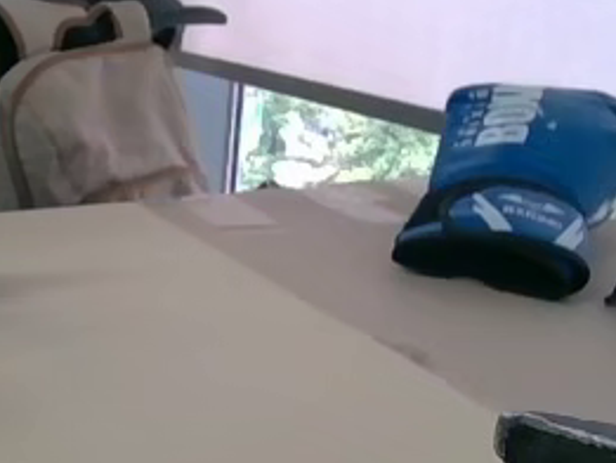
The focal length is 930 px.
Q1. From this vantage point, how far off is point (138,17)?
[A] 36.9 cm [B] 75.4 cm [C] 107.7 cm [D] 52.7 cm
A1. C

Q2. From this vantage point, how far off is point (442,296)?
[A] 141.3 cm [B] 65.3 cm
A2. B

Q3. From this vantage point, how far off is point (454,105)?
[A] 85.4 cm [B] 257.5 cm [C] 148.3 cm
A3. A

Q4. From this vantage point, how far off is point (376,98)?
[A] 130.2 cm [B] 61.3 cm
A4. A

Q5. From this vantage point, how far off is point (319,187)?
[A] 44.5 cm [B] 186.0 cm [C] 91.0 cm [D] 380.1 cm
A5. C

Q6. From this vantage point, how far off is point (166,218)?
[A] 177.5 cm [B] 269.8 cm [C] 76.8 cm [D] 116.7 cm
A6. C

